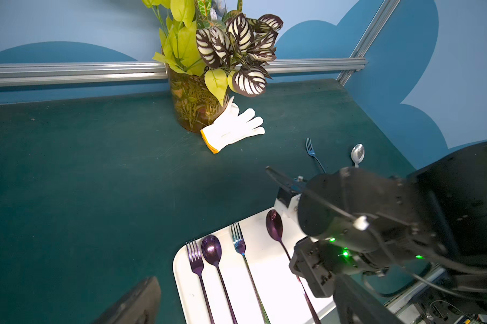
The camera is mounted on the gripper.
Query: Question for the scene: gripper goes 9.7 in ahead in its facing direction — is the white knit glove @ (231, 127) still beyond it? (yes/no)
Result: Yes.
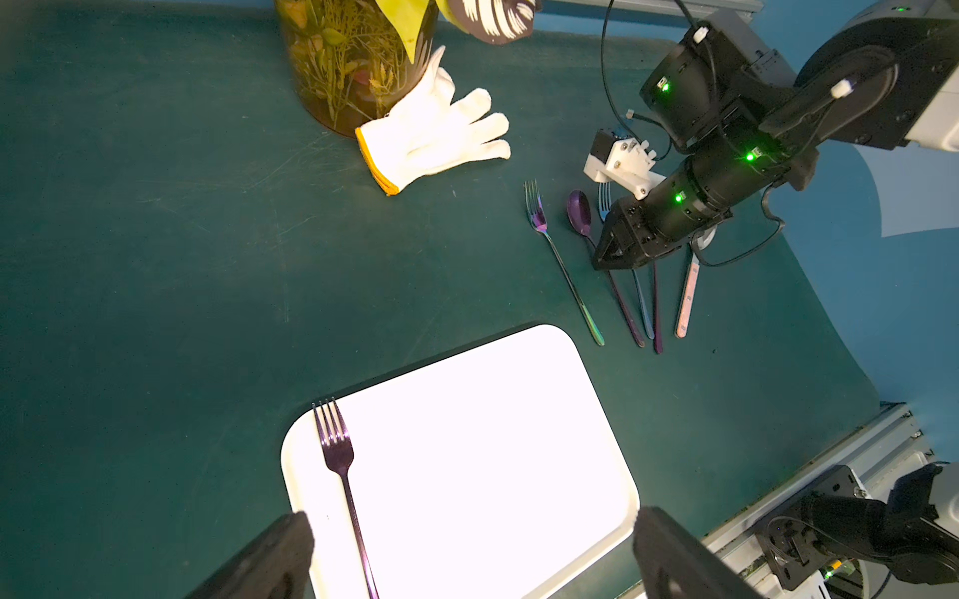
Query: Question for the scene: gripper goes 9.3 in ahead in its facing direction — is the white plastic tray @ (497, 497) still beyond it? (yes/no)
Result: No.
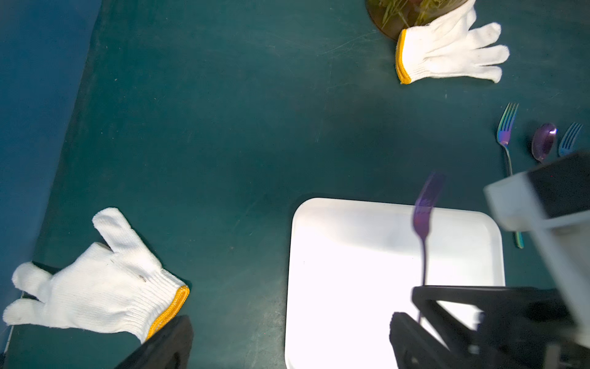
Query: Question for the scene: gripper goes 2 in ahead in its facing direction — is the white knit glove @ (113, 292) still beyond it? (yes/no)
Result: Yes.
